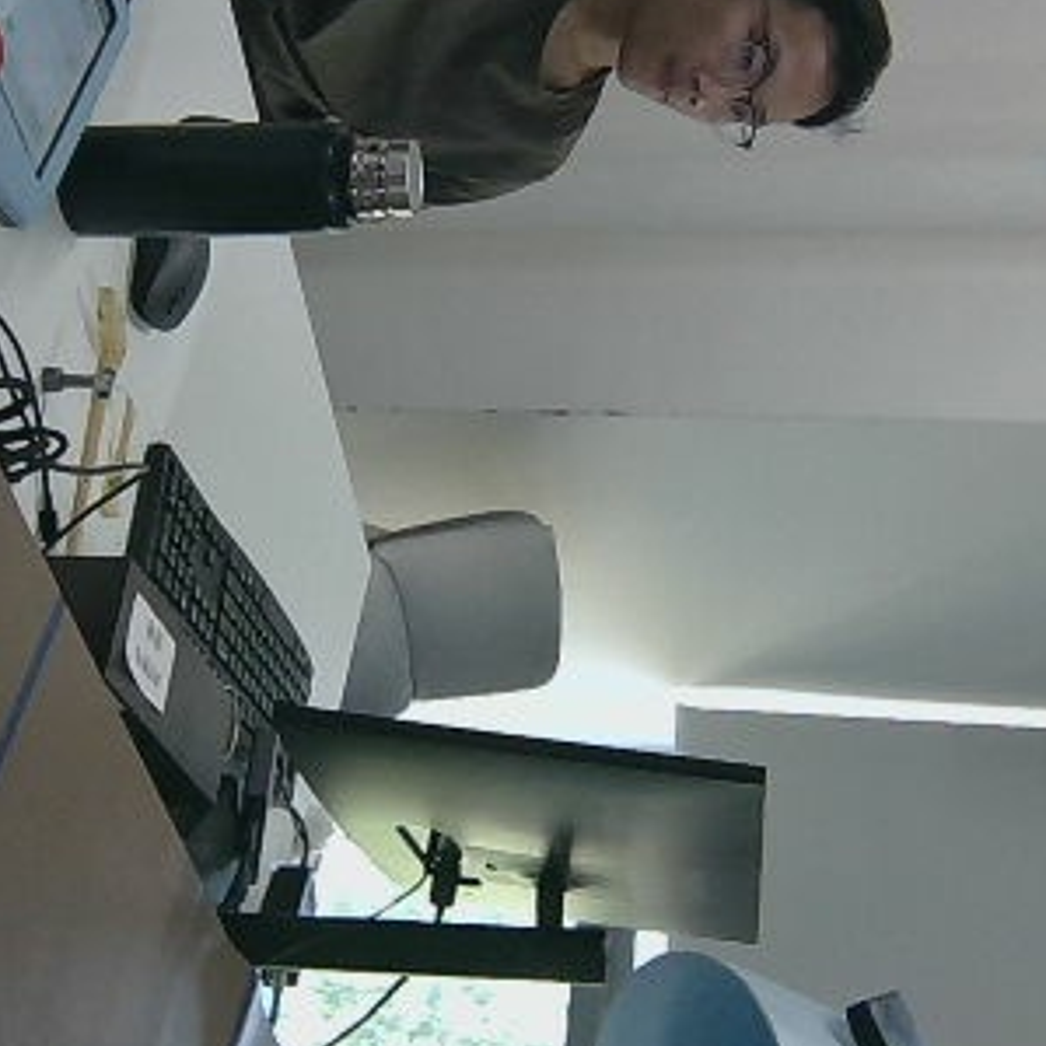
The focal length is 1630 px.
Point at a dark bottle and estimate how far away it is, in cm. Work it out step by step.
Location: (204, 176)
Endpoints: (240, 123), (242, 231)
Apparent size = √((242 - 240)² + (231 - 123)²) = 108 px
Real size ≈ 6.8 cm
Distance from the camera = focal length × real size / apparent size = 1630 × 6.8 / 108 = 102.6 cm
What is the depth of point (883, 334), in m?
2.438
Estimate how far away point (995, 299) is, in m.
2.446
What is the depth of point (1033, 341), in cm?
238.8
